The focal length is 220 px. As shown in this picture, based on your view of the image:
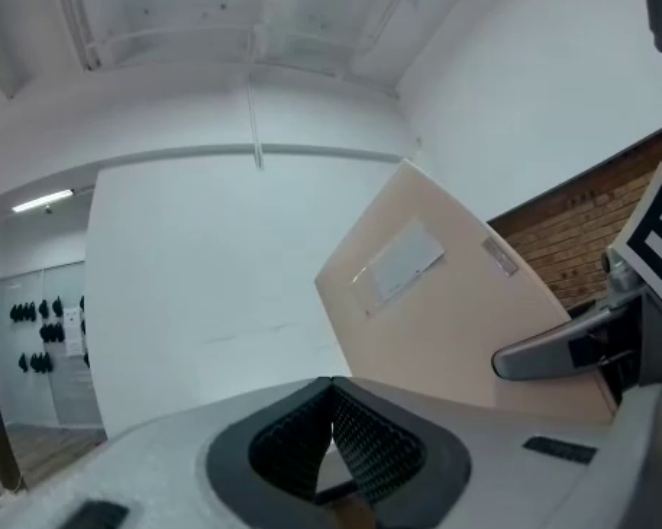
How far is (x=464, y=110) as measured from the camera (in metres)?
1.42

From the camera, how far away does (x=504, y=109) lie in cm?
114.1

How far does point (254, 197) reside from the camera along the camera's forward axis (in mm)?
1221

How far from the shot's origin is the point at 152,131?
105.6 cm

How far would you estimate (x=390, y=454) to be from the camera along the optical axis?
0.198 feet

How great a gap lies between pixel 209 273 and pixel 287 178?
745 mm

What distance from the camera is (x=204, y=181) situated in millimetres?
1146

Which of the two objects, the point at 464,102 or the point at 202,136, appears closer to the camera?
the point at 202,136

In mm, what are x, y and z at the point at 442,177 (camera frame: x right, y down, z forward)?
(952, -749, 1692)

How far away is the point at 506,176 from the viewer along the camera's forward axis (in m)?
1.24

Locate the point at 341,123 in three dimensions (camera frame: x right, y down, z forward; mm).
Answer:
(80, -1123, 1579)

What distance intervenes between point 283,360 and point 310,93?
2.01 m

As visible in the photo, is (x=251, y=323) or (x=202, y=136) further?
(x=202, y=136)

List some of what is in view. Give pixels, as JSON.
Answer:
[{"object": "box", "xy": [445, 292]}]

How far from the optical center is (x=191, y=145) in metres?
1.12

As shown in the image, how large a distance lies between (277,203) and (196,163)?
1.910 ft

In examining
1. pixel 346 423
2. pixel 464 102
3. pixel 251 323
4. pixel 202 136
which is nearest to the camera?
pixel 346 423

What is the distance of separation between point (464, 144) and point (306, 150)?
1.25m
